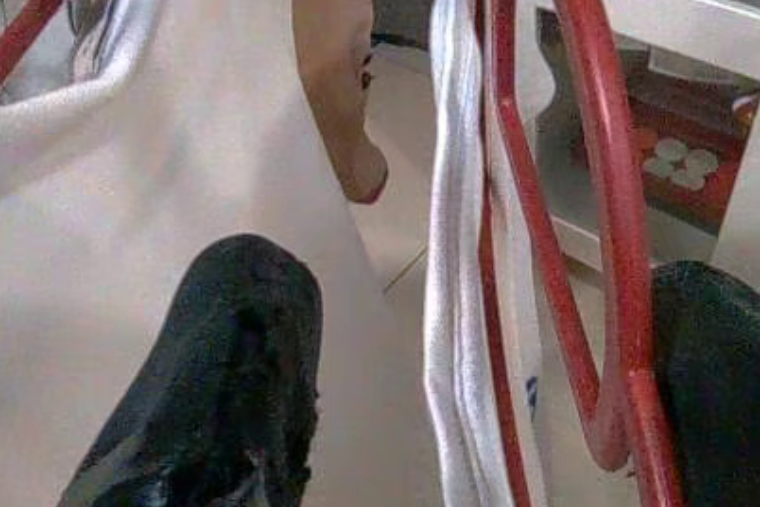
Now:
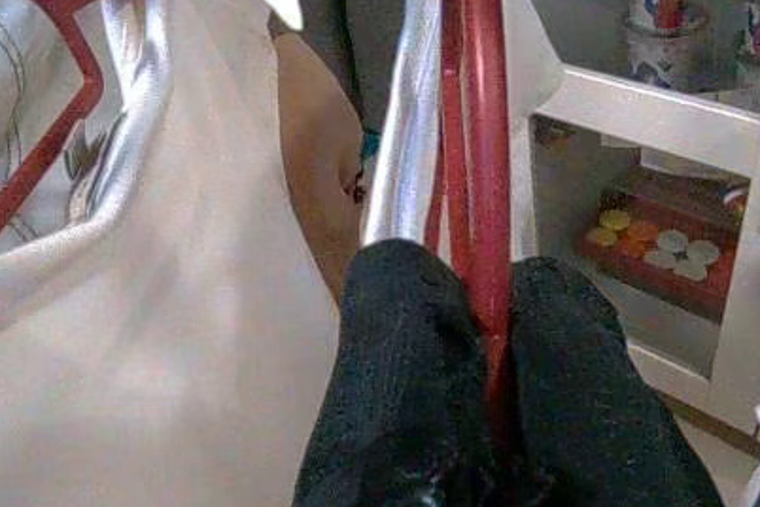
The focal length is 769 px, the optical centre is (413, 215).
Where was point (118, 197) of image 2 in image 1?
[128, 55]
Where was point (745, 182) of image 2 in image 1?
[758, 87]
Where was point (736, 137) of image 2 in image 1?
[752, 38]
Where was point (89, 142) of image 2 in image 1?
out of view
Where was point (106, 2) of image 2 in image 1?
out of view
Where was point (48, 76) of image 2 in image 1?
out of view
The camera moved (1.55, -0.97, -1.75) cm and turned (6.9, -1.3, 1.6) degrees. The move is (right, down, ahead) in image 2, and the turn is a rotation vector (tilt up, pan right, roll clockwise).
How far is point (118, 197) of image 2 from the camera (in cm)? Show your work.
Match in image 1: (128, 55)
Lens distortion: small
With the camera's turn undone = (128, 55) rotated by (-6.9, 1.3, -1.6) degrees = (149, 158)
Shift in y = 158 - 197 = -39 px
Pixels from centre = 158 - 215 = -57 px
Depth = (focal length * move down - pixels from centre * move ahead) / shift = (769 * (-0.97) - (-57) * (-1.75)) / (-39) = (-745.93 - 99.75) / (-39) = -845.68 / (-39) = 21.7 cm
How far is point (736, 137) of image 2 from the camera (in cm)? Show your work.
Match in image 1: (752, 38)
Lens distortion: small
With the camera's turn undone = (752, 38) rotated by (-6.9, 1.3, -1.6) degrees = (762, 123)
Shift in x = 762 - 736 = 26 px
Pixels from centre = 762 - 413 = 349 px
Depth = (focal length * move right - pixels from centre * move ahead) / shift = (769 * 1.55 - 349 * (-1.75)) / 26 = (1191.95 - (-610.75)) / 26 = 1802.7 / 26 = 69.3 cm
